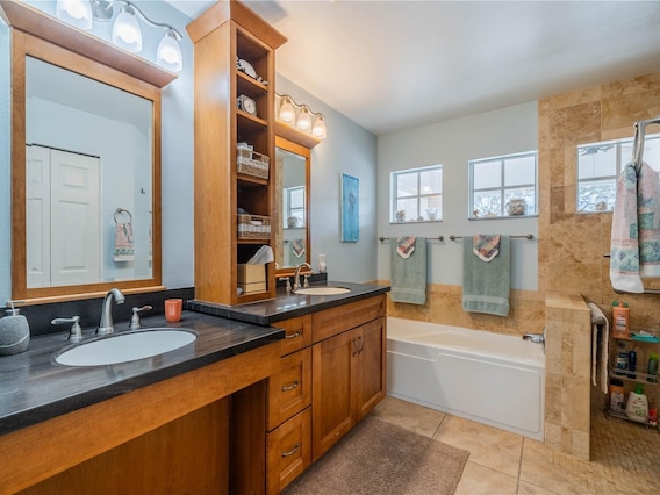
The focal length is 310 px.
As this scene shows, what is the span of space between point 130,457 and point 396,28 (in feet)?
7.90

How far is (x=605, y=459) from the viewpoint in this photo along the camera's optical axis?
1886 millimetres

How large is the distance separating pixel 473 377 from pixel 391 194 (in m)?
1.93

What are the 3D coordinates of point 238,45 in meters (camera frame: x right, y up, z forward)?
(-0.51, 1.11, 1.68)

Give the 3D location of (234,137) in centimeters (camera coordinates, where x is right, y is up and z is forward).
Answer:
(-48, 54, 151)

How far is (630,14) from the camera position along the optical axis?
1733mm

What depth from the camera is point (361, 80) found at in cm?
234

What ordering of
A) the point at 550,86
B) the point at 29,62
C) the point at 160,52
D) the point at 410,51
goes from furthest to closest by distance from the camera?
the point at 550,86
the point at 410,51
the point at 160,52
the point at 29,62

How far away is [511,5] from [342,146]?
156 cm

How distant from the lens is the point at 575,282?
2.57 metres

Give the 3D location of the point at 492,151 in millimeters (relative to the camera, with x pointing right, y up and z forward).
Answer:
(1459, 868, 2894)

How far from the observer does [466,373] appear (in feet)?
7.41

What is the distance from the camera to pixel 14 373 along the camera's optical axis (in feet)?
2.55

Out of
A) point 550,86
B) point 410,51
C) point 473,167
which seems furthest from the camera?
point 473,167

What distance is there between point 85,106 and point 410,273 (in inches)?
110

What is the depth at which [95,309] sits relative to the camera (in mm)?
1240

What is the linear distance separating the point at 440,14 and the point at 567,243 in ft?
6.56

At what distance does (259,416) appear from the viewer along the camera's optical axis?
51.8 inches

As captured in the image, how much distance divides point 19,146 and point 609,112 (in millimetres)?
3581

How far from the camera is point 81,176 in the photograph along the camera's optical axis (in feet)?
4.05

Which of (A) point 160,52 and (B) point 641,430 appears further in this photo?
(B) point 641,430

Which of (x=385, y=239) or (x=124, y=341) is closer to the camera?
(x=124, y=341)

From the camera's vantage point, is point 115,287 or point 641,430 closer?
point 115,287
